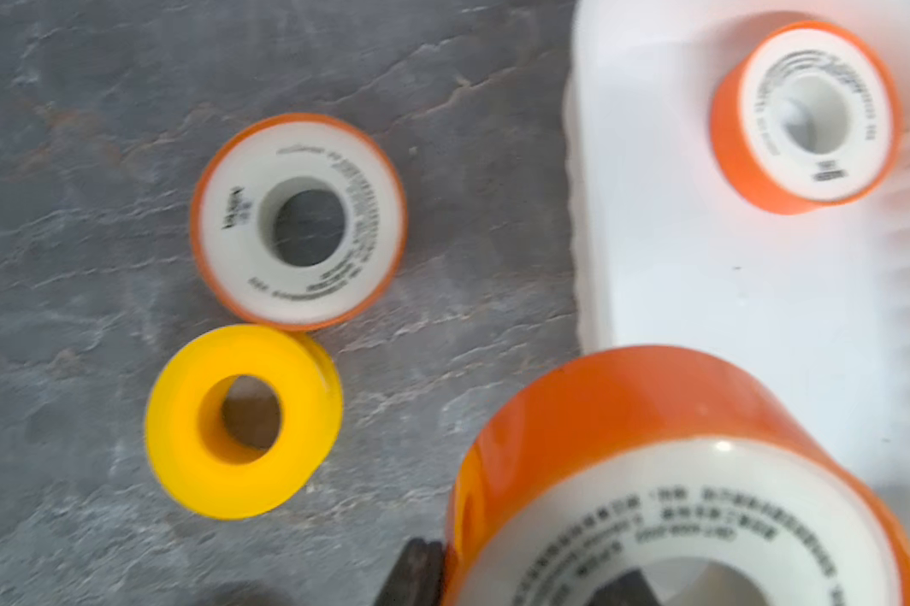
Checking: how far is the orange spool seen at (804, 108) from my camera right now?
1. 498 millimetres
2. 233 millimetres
2. 233 millimetres
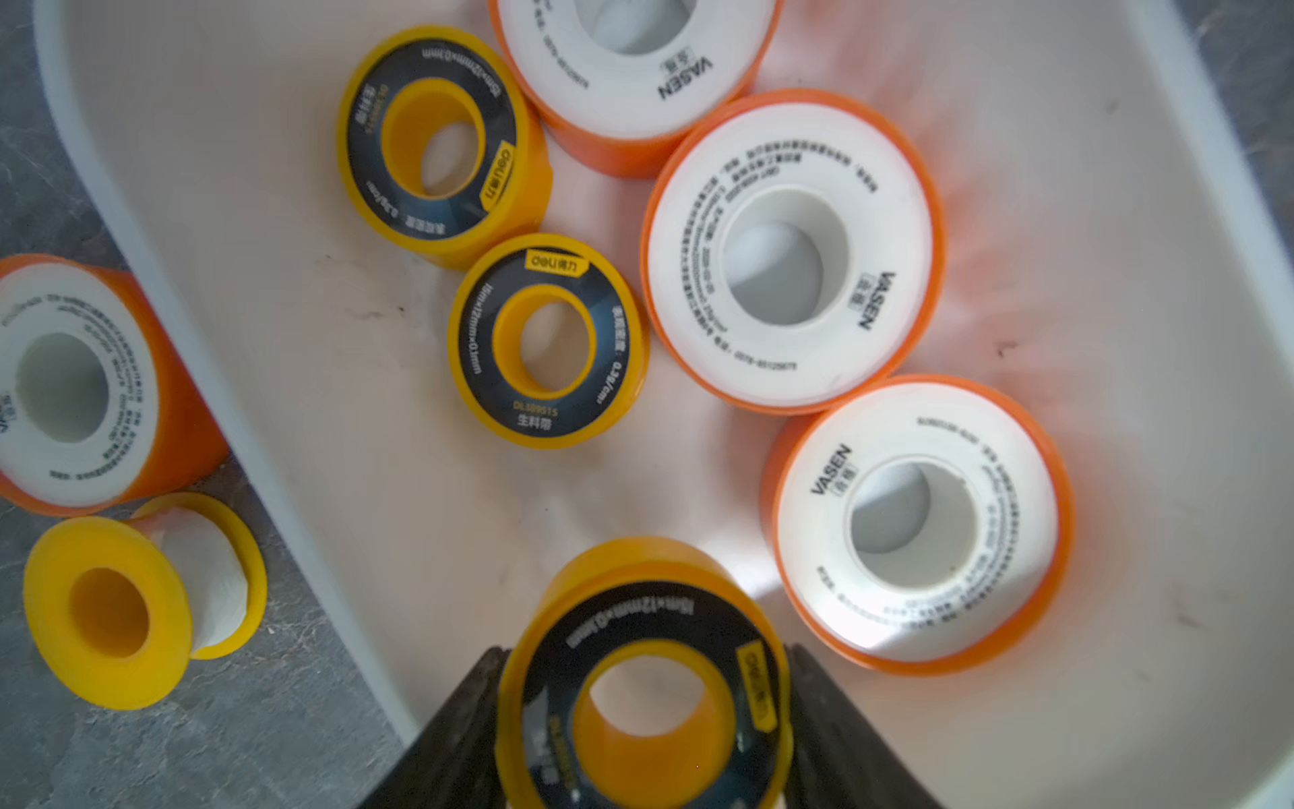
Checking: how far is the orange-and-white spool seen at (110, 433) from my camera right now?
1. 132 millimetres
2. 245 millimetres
1. 132 millimetres
